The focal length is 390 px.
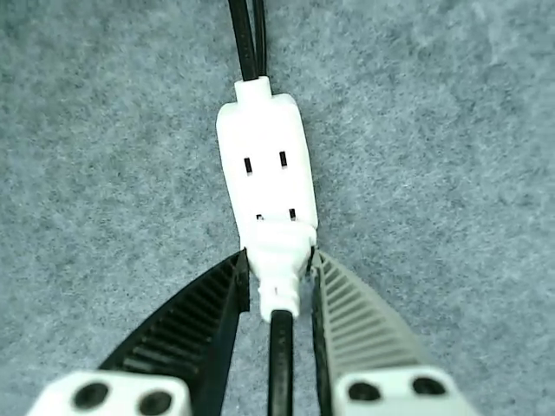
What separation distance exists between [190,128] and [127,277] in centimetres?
8.5

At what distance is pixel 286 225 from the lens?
143 mm

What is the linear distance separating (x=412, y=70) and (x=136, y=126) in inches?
4.78

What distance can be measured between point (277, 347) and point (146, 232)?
10.9cm

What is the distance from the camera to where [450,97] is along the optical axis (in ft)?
0.542

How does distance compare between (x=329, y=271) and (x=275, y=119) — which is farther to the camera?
(x=275, y=119)

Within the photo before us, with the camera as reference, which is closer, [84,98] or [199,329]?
[199,329]

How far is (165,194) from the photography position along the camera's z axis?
185 mm

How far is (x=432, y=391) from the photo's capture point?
0.078 metres

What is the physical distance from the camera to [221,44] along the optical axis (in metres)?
0.164

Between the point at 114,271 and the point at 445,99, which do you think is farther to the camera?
the point at 114,271

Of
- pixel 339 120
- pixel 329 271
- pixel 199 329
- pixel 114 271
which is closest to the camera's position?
pixel 199 329

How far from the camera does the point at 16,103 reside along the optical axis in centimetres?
17.5

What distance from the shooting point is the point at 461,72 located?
0.531 feet

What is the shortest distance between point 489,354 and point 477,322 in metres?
0.021

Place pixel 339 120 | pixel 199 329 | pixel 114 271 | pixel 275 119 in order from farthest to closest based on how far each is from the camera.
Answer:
pixel 114 271 → pixel 339 120 → pixel 275 119 → pixel 199 329

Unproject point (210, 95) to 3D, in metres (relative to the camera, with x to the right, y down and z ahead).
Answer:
(-0.030, -0.049, 0.171)

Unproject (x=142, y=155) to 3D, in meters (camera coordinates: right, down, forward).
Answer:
(-0.062, -0.025, 0.180)

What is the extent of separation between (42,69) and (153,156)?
59 millimetres

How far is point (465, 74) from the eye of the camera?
6.38 inches

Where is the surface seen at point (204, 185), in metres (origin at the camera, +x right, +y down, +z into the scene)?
(-0.035, -0.011, 0.183)

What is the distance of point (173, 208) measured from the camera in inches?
7.38

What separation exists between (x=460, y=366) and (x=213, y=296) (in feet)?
0.532
